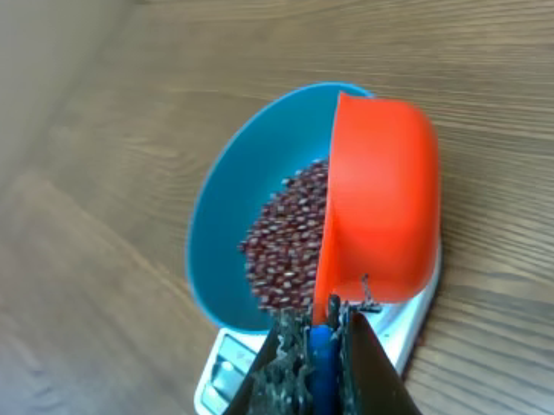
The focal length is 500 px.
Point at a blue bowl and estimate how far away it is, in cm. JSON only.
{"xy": [215, 209], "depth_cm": 36.2}
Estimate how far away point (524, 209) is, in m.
0.33
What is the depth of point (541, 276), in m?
0.30
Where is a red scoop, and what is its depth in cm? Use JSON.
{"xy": [379, 209], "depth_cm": 12.4}
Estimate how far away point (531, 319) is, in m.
0.29
